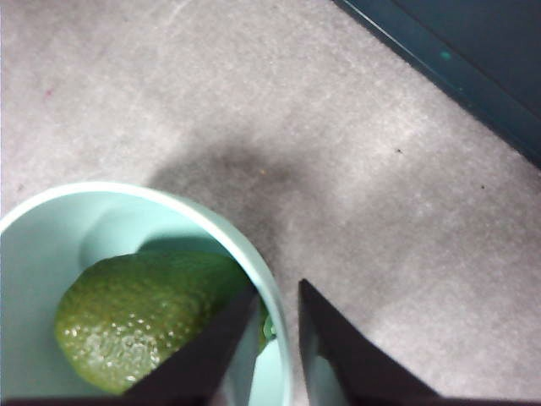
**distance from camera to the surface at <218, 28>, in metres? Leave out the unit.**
0.162

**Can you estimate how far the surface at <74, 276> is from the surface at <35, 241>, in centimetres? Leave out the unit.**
3.0

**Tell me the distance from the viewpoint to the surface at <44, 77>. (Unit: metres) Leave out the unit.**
0.182

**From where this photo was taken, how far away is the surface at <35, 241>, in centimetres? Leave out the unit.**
14.4

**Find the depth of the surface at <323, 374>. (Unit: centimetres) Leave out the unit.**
8.6

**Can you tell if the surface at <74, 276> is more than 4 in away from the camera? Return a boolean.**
true

